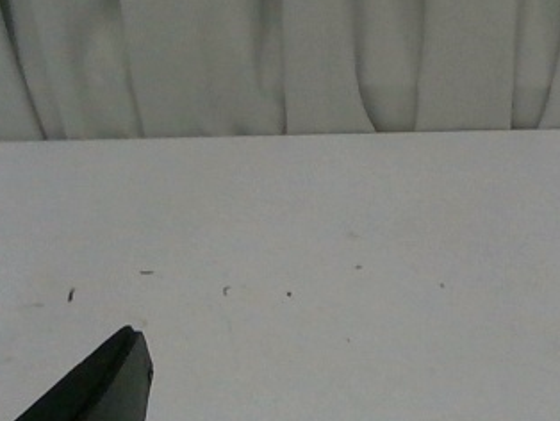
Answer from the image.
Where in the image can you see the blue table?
no blue table in view
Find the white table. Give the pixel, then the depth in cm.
(364,343), 46.5 centimetres
